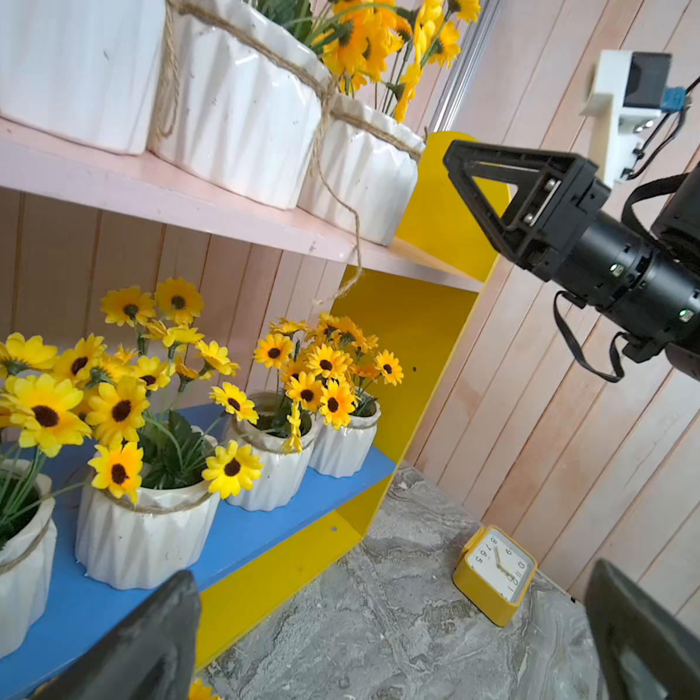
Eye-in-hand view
Query: From the gripper's fingertips, is the blue board at (x=85, y=608) farther than 60 centimetres away in a straight line?
a) No
b) Yes
Result: a
Query: Suppose the gripper doesn't move. Would the sunflower pot at (x=252, y=76) need to move left to come in line with it?
a) Yes
b) No
Result: b
Query: To get to the blue board at (x=85, y=608), does the sunflower pot at (x=252, y=76) need to travel up or down in the frame?
a) down
b) up
Result: a
